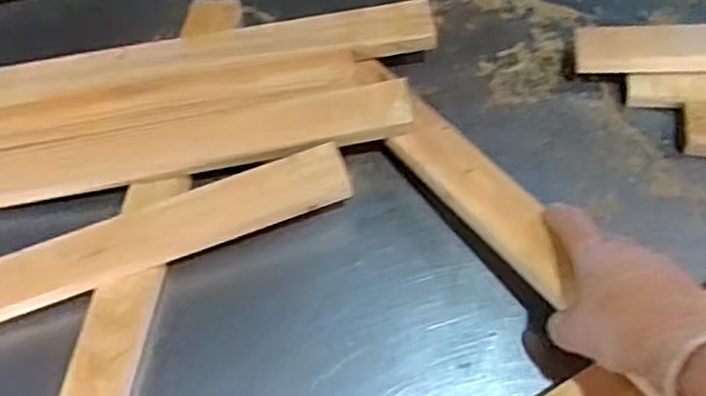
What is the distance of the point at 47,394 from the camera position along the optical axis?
22.55 inches

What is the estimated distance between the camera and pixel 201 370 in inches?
22.91

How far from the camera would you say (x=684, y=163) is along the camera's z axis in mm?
675

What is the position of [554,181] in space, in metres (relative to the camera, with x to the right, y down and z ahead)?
(0.189, -0.015, 0.665)

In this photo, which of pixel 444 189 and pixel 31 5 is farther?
pixel 31 5

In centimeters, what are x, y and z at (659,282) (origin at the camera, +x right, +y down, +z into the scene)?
(21.1, 5.8, 48.8)

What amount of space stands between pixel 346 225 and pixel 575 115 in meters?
0.26

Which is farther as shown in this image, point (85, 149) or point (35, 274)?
point (85, 149)

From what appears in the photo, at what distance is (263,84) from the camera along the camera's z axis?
681 mm

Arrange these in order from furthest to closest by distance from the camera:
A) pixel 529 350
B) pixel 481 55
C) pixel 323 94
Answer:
pixel 481 55 > pixel 323 94 > pixel 529 350

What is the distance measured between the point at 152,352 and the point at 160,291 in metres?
0.05

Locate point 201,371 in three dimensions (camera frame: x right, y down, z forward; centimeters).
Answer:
(-12.5, 14.4, 58.2)

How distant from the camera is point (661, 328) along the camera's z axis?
455 mm

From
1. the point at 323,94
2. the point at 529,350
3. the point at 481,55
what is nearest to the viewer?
the point at 529,350

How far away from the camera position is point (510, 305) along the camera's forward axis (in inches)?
23.63

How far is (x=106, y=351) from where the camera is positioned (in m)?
0.57

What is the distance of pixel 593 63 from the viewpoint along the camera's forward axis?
27.84 inches

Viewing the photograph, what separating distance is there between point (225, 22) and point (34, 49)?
20.9cm

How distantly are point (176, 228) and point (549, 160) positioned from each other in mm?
354

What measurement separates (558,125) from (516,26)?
138 mm

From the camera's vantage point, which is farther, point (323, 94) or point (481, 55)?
point (481, 55)

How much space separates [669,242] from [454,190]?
21.1 centimetres

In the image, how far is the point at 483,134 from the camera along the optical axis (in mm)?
703
